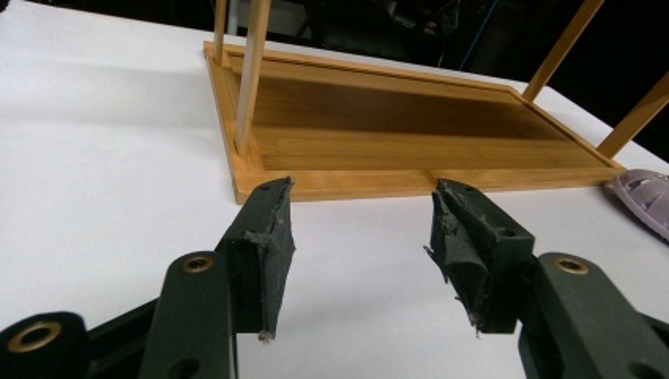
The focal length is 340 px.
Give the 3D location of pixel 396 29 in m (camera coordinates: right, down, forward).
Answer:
(0.266, -0.687, 1.461)

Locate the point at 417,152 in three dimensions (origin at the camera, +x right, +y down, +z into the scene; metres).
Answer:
(0.075, -0.034, 0.310)

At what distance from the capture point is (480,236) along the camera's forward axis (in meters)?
0.079

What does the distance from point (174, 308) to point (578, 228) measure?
0.341m

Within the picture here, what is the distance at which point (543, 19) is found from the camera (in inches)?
54.77

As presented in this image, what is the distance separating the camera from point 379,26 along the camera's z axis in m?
1.428

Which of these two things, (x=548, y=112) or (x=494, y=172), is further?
(x=548, y=112)

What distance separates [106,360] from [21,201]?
162mm

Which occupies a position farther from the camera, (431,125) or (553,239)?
(431,125)

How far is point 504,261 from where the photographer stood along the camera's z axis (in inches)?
2.89

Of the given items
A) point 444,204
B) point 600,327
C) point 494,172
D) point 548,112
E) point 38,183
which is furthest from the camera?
point 548,112

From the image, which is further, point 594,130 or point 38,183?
point 594,130

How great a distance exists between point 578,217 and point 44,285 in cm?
38.8

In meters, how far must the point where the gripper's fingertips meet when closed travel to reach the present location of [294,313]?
0.080

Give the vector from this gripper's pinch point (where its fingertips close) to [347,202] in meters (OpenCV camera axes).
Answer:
(0.000, 0.002, 0.125)

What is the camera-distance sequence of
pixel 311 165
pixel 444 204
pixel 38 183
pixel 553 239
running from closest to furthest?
pixel 444 204 → pixel 38 183 → pixel 311 165 → pixel 553 239

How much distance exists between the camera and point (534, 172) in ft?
1.096

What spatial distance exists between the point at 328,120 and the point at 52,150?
0.197 metres

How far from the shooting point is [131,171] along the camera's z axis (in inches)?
8.08

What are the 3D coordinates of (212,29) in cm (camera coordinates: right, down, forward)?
(-64.2, -84.1, 178.5)

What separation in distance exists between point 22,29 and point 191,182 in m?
0.231

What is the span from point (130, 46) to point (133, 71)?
0.052 metres

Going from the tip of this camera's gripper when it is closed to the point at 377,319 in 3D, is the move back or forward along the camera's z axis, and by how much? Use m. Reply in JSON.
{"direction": "forward", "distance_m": 0.063}

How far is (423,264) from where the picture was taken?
8.44 inches

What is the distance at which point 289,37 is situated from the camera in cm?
159.9

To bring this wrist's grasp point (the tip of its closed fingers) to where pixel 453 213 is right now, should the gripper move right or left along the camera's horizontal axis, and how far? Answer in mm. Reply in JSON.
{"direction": "right", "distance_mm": 23}

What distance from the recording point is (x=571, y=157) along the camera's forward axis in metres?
0.407
